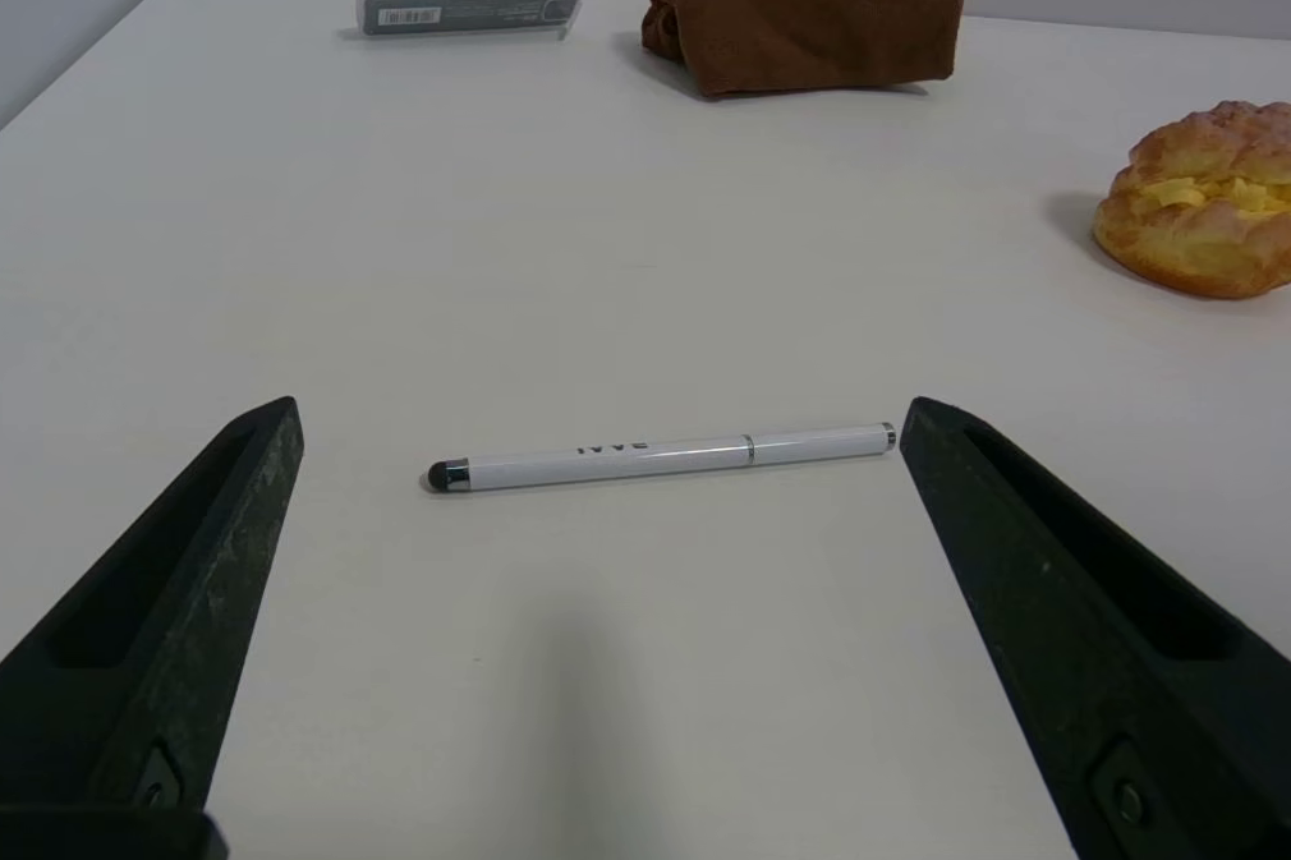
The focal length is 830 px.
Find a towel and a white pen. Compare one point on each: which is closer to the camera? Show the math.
Towel: pixel (770, 33), depth: about 42.0 cm
White pen: pixel (605, 461), depth: about 23.5 cm
Compare the depths: 23.5 < 42.0
Answer: white pen
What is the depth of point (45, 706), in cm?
7.1
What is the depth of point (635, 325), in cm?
28.9
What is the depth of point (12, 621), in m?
0.19
